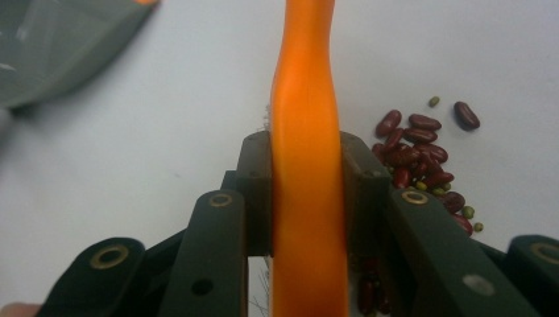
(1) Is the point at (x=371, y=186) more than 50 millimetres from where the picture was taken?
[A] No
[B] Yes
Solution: [B] Yes
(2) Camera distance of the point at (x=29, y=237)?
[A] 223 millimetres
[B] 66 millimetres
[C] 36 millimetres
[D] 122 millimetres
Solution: [A] 223 millimetres
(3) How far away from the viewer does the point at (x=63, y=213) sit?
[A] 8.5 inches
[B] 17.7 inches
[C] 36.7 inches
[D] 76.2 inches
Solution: [A] 8.5 inches
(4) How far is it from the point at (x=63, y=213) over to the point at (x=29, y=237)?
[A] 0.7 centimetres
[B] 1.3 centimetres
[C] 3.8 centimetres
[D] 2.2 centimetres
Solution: [C] 3.8 centimetres
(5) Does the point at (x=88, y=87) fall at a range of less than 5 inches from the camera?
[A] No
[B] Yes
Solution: [A] No
